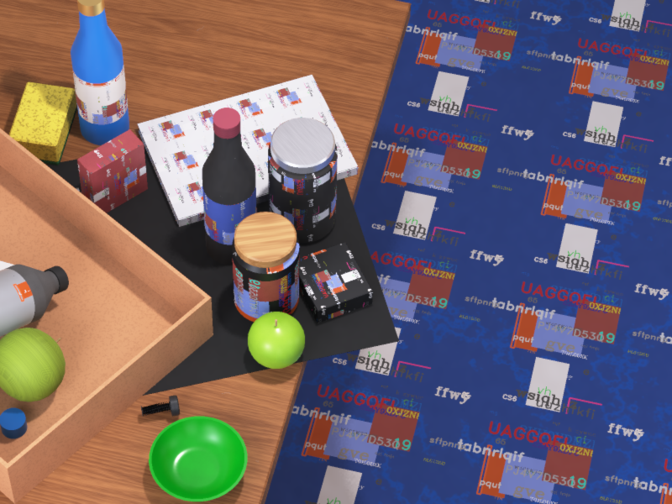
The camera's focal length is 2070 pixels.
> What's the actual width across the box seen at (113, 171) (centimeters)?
8
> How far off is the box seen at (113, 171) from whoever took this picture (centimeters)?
239
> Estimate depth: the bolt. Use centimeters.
227
